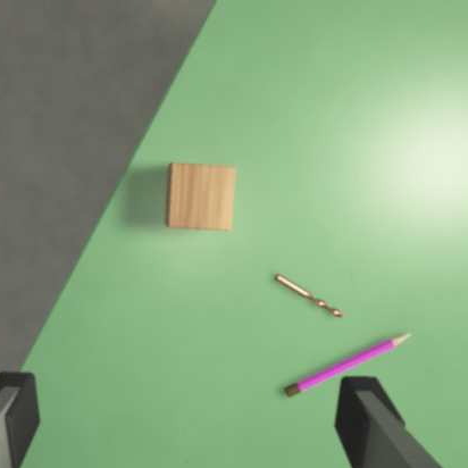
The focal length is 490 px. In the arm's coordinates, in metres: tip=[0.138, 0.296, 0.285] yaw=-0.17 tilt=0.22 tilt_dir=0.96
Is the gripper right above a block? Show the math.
Block: at (199, 197)
Going straight down, the gripper lands at: (157, 260)
Offset right in the image: about 0.027 m
Offset up in the image: about 0.049 m
Image right, in the arm's axes = (cos(yaw), sin(yaw)) = (cos(-0.17), sin(-0.17)) = (0.986, -0.169)
Image up, in the arm's axes = (-sin(yaw), cos(yaw)) = (0.169, 0.986)
Move = offset right * image right + offset up * image up = 0.027 * (0.986, -0.169) + 0.049 * (0.169, 0.986) = (0.035, 0.044) m
Target = tip + move = (0.138, 0.296) + (0.035, 0.044) = (0.173, 0.340) m
Length of the move = sqrt(0.035^2 + 0.044^2) = 0.056 m
Lined up (within 0.02 m)? 0.056 >= 0.02, so no
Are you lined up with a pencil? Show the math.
Pencil: at (343, 366)
Going straight down, the gripper lands at: (157, 260)
Offset right in the image: about 0.152 m
Offset up in the image: about -0.087 m
Image right, in the arm's axes = (cos(yaw), sin(yaw)) = (cos(-0.17), sin(-0.17)) = (0.986, -0.169)
Image up, in the arm's axes = (-sin(yaw), cos(yaw)) = (0.169, 0.986)
Move = offset right * image right + offset up * image up = 0.152 * (0.986, -0.169) + (-0.087) * (0.169, 0.986) = (0.135, -0.111) m
Target = tip + move = (0.138, 0.296) + (0.135, -0.111) = (0.273, 0.185) m
Length of the move = sqrt(0.135^2 + (-0.111)^2) = 0.175 m
Lined up (within 0.02 m)? 0.175 >= 0.02, so no
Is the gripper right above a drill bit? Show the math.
Drill bit: at (306, 294)
Going straight down, the gripper lands at: (157, 260)
Offset right in the image: about 0.118 m
Offset up in the image: about -0.027 m
Image right, in the arm's axes = (cos(yaw), sin(yaw)) = (cos(-0.17), sin(-0.17)) = (0.986, -0.169)
Image up, in the arm's axes = (-sin(yaw), cos(yaw)) = (0.169, 0.986)
Move = offset right * image right + offset up * image up = 0.118 * (0.986, -0.169) + (-0.027) * (0.169, 0.986) = (0.112, -0.047) m
Target = tip + move = (0.138, 0.296) + (0.112, -0.047) = (0.250, 0.249) m
Length of the move = sqrt(0.112^2 + (-0.047)^2) = 0.121 m
Lined up (within 0.02 m)? 0.121 >= 0.02, so no
